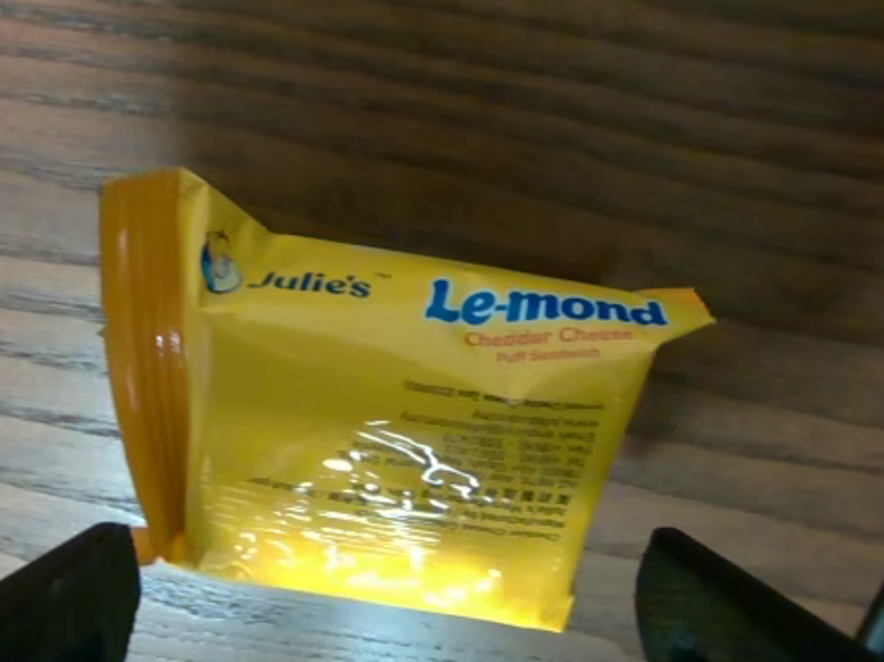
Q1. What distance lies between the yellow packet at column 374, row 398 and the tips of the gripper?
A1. Something like 3.1 cm.

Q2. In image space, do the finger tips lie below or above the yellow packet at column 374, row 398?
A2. In the picture, the finger tips are below the yellow packet at column 374, row 398.

